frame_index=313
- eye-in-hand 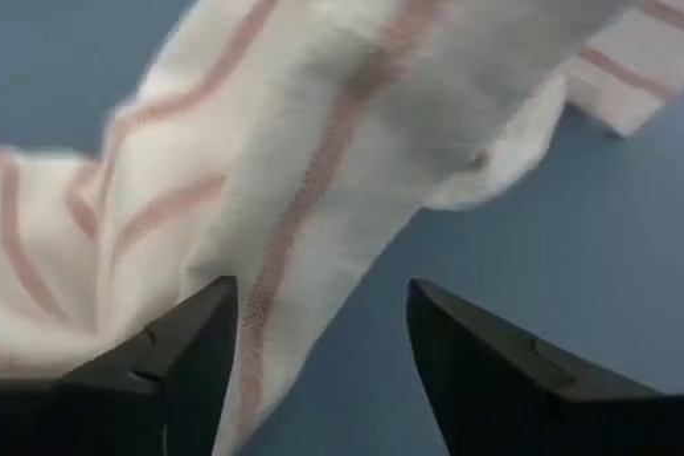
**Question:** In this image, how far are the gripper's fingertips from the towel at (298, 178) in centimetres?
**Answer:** I estimate 3cm.

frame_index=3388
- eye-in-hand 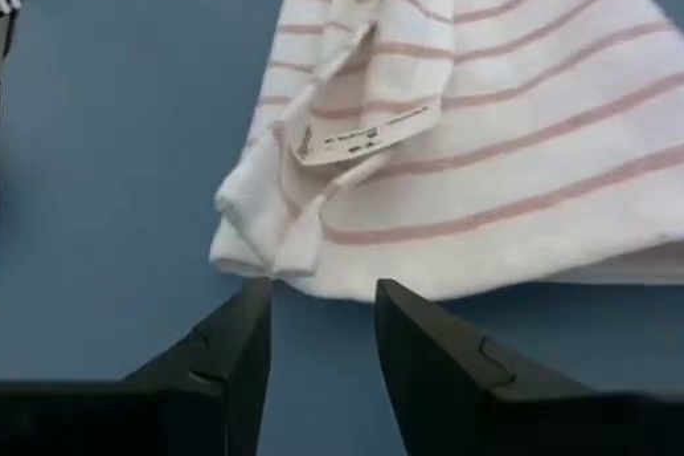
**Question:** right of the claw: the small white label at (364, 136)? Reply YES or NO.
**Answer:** YES

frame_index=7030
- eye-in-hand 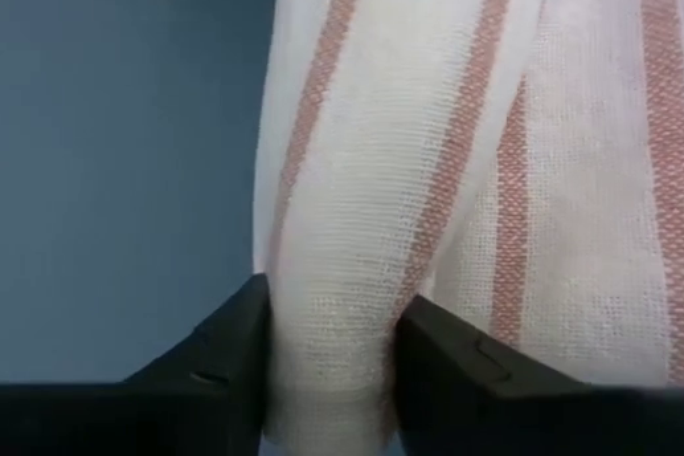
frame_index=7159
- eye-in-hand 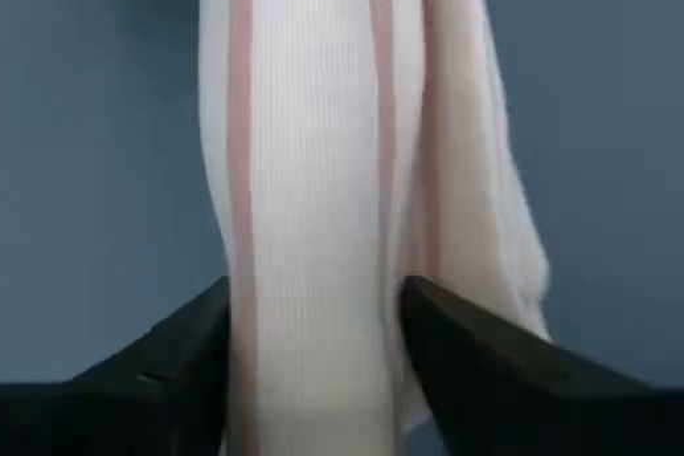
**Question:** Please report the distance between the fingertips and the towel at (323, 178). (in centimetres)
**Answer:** approx 3cm

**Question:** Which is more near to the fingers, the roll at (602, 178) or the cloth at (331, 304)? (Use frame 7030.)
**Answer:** The nearer one: the cloth.

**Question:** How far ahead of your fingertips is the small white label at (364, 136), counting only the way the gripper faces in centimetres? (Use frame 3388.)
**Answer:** 7cm or so.

